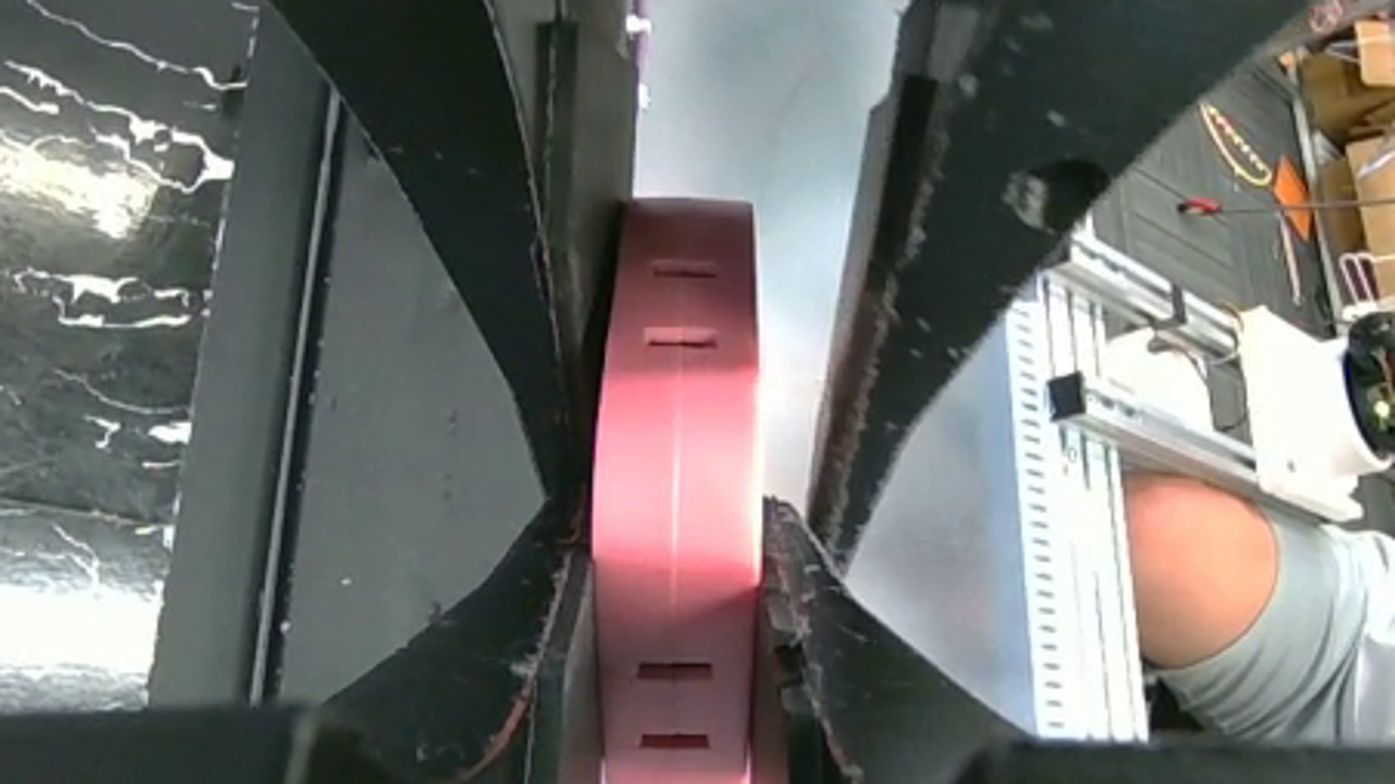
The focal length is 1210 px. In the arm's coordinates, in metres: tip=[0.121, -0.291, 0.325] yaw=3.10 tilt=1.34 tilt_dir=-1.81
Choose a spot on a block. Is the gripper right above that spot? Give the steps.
Block: at (680, 507)
Spot straight below the gripper: (680, 519)
Offset right in the picture ≈ -0.020 m
Offset up in the picture ≈ -0.008 m
Picture right, in the arm's axes = (cos(yaw), sin(yaw)) = (cos(3.10), sin(3.10)) = (-0.999, 0.042)
Picture up, in the arm's axes = (-sin(yaw), cos(yaw)) = (-0.042, -0.999)
Move = offset right × picture right + offset up × picture up = -0.020 × (-0.999, 0.042) + (-0.008) × (-0.042, -0.999) = (0.020, 0.007) m
Target = tip + move = (0.121, -0.291) + (0.020, 0.007) = (0.141, -0.284) m
Length of the move = √(0.020² + 0.007²) = 0.021 m
Lined up (within 0.02 m)? 0.021 ≥ 0.02, so no
